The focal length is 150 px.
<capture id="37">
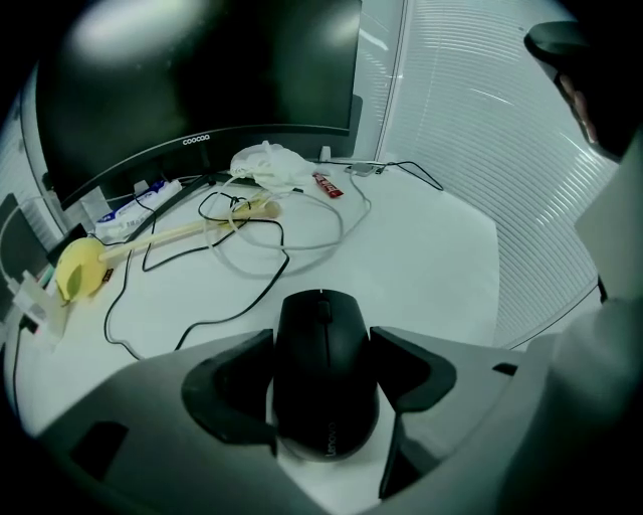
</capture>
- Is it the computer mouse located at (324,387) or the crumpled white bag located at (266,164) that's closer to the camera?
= computer mouse
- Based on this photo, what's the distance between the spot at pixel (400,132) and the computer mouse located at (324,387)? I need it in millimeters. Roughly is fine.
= 891
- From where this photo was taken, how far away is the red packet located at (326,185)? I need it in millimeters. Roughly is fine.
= 305
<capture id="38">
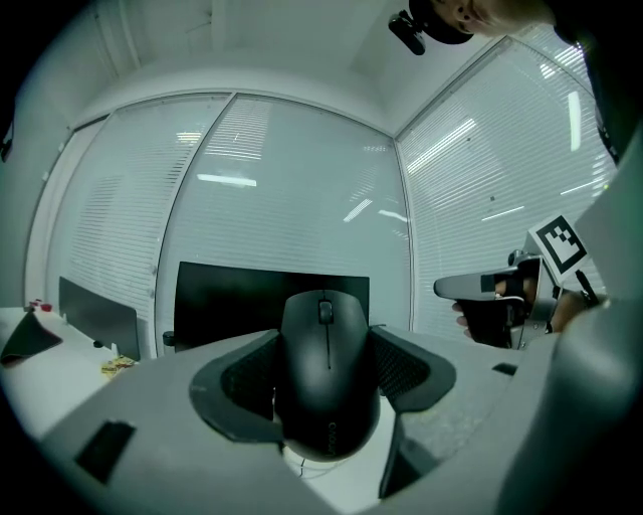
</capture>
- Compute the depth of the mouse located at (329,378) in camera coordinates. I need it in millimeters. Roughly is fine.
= 82
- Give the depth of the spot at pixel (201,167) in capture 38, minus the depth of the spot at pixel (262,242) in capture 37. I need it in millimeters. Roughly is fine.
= 377
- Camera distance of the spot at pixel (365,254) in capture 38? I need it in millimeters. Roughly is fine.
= 743
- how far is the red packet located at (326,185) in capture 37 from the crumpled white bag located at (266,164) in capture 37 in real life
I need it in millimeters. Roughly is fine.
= 130
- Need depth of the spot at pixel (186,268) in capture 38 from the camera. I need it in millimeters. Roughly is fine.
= 368
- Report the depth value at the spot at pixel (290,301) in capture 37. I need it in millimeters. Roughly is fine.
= 116
